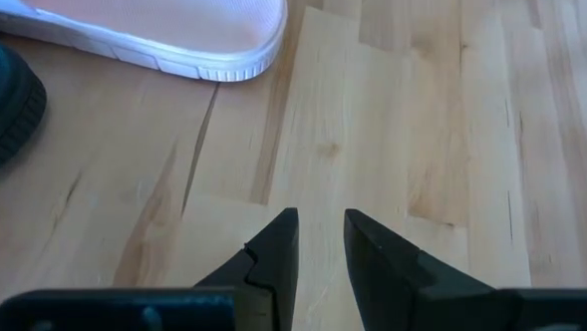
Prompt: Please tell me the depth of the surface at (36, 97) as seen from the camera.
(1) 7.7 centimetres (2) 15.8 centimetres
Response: 2

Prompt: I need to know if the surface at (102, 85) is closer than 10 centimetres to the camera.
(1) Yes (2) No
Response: 2

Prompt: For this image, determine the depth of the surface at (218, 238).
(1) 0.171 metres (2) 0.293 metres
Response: 1

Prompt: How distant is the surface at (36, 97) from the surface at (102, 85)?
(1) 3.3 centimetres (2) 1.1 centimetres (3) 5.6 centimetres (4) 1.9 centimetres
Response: 1

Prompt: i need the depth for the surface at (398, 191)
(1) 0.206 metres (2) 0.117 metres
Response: 1

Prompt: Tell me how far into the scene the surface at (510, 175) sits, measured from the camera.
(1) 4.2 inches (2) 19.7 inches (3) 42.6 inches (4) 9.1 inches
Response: 4

